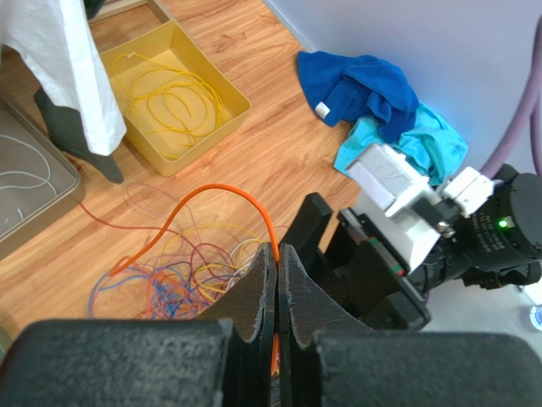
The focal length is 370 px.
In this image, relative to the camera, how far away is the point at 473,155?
71.9 cm

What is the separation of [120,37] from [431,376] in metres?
0.738

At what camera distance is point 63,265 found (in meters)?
0.493

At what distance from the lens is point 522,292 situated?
2.468ft

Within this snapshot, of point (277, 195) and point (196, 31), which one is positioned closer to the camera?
point (277, 195)

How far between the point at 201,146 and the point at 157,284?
21.5cm

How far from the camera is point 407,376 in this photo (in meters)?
0.030

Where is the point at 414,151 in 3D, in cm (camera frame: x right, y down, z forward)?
(26.5, -9.5, 66.8)

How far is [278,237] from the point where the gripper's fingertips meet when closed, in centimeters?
46.6

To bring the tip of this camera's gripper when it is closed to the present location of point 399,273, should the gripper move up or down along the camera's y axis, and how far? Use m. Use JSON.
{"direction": "down", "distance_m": 0.021}

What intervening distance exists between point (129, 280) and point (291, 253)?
0.446 m

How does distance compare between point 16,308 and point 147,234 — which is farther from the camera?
point 147,234

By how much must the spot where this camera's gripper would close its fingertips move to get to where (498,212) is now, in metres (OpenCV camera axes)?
(0.138, -0.015, 0.073)

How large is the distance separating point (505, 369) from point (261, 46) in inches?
31.14

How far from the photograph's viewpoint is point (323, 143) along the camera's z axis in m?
0.715

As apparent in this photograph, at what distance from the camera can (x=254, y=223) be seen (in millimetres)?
607

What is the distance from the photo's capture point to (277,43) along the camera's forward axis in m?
0.763

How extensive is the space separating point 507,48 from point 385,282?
56.1 cm

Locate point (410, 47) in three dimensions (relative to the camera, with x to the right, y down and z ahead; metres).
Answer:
(0.266, -0.296, 0.689)

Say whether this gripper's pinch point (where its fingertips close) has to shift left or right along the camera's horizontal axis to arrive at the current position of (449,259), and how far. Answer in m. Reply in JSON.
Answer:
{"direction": "right", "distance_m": 0.128}

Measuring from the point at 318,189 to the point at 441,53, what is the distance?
1.083 ft

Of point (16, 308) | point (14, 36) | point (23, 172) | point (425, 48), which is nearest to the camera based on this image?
point (14, 36)

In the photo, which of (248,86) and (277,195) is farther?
(248,86)

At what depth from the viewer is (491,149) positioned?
0.687 meters

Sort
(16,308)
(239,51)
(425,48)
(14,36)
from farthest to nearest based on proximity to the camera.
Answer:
(239,51), (425,48), (16,308), (14,36)

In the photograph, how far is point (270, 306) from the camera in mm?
86

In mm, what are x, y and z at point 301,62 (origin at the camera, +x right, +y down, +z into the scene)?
(62, -287, 747)
